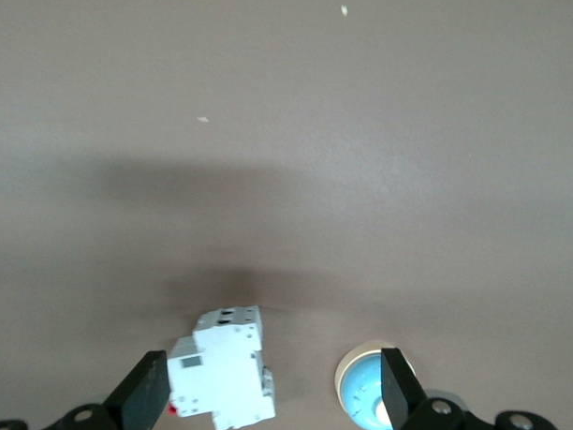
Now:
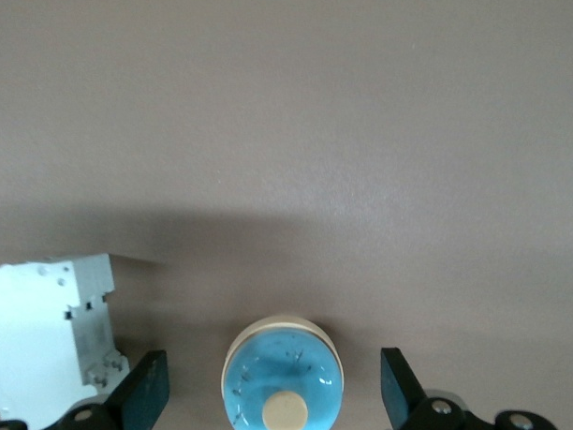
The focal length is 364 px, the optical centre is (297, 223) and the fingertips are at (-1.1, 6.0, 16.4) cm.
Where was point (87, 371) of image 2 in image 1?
[263, 387]
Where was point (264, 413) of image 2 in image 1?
[377, 410]
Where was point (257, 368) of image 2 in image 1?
[368, 383]
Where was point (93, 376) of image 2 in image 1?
[267, 390]
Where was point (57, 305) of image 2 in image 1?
[247, 350]
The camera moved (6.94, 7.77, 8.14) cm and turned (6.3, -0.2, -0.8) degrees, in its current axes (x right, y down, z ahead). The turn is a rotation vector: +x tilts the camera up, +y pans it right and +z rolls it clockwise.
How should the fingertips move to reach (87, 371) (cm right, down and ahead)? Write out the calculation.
Match in image 1: (263, 387)
Lens distortion: small
Without the rotation = (263, 387) rotated by (-6.3, 0.2, 0.8) degrees = (260, 437)
Shift in x = 260 - 87 = 173 px
Pixels from centre = 260 - 297 = -37 px
Depth = (focal length * move right - pixels from centre * move ahead) / shift = (364 * 6.94 - (-37) * 8.14) / 173 = (2526.16 - (-301.18)) / 173 = 2827.34 / 173 = 16.3 cm
Right of the camera: about -9.5 cm
Down from the camera: about 6.8 cm
Offset = (right, down, depth) - fingertips = (-9.5, 6.8, 16.3) - (-1.1, 6.0, 16.4) = (-8.4, 0.8, -0.1) cm
Between the fingers? no
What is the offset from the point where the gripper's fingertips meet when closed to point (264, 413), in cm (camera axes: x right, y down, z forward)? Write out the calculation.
Match in image 1: (377, 410)
Lens distortion: small
Without the rotation = (377, 410) rotated by (-6.3, 0.2, 0.8) degrees = (381, 465)
Shift in x = 381 - 264 = 117 px
Pixels from centre = 381 - 297 = 84 px
Depth = (focal length * move right - pixels from centre * move ahead) / shift = (364 * 6.94 - 84 * 8.14) / 117 = (2526.16 - 683.76) / 117 = 1842.4 / 117 = 15.7 cm
Right of the camera = (x - centre x) * depth / focal length = (264 - 297) * 15.7 / 364 = -1.4 cm
Down from the camera = (y - centre y) * depth / focal length = (413 - 223) * 15.7 / 364 = 8.2 cm
Offset = (right, down, depth) - fingertips = (-1.4, 8.2, 15.7) - (-1.1, 6.0, 16.4) = (-0.3, 2.2, -0.7) cm
Between the fingers? no
